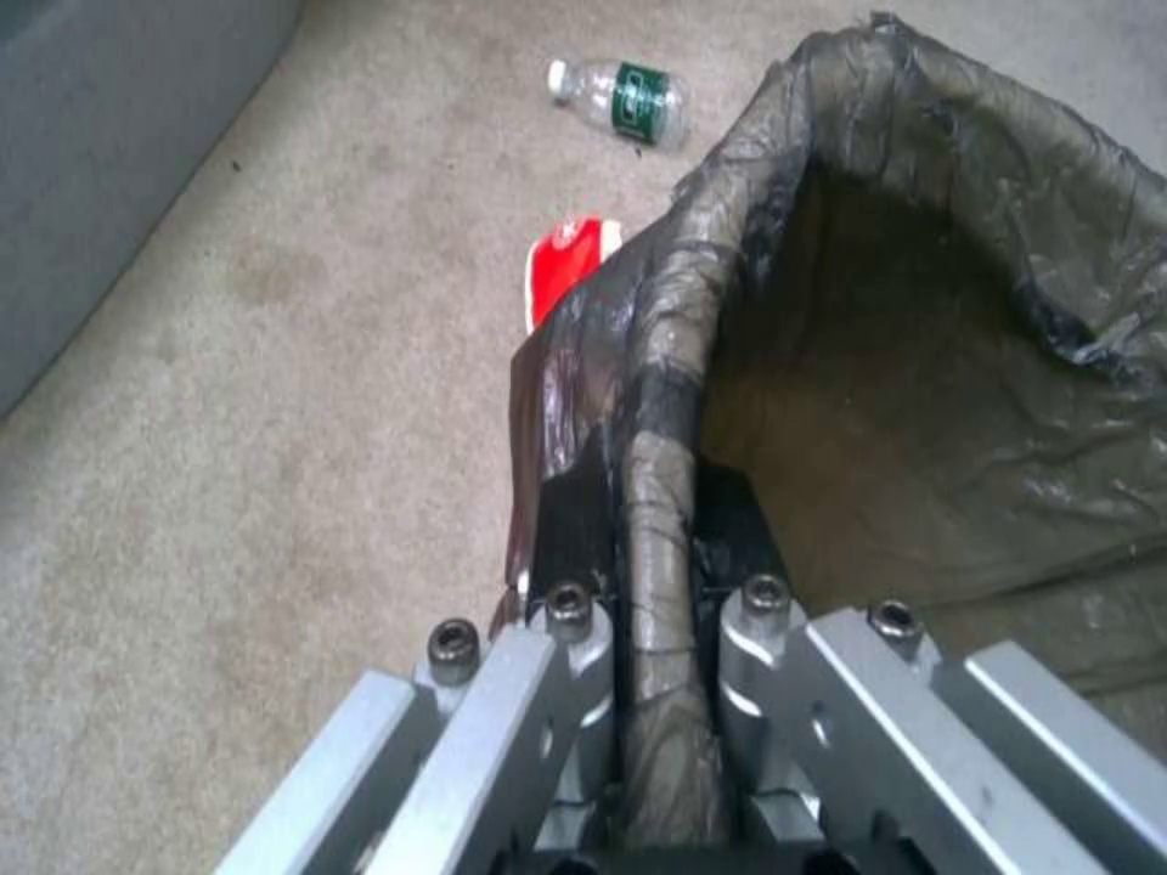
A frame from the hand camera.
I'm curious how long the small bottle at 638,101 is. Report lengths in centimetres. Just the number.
18.0

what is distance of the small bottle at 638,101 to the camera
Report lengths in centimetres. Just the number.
71.2

